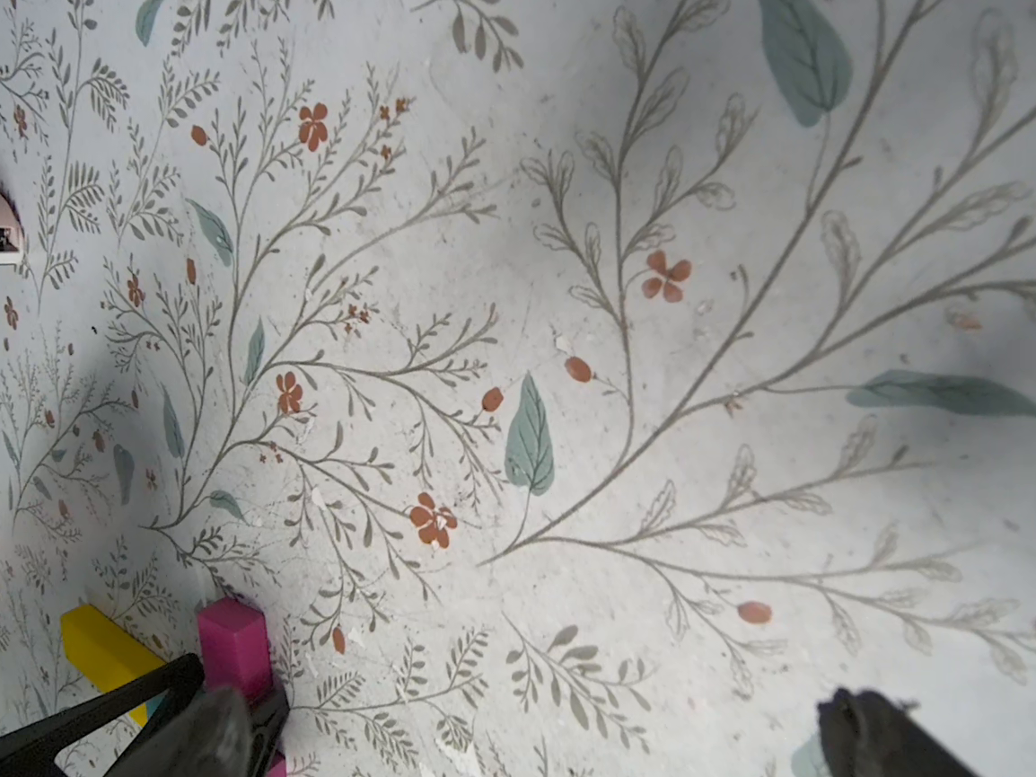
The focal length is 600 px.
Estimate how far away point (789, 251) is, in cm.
13.0
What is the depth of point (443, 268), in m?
0.18
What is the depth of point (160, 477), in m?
0.29
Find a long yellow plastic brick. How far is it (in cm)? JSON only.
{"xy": [106, 653], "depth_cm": 33.1}
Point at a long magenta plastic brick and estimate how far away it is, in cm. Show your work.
Location: (232, 627)
Endpoints: (201, 654), (267, 645)
Size in pixels = sqrt((267 - 201)^2 + (654 - 645)^2) = 67 px
Real size: about 3.1 cm
Depth = focal length * real size / size in pixels = 600 * 3.1 / 67 = 27.8 cm
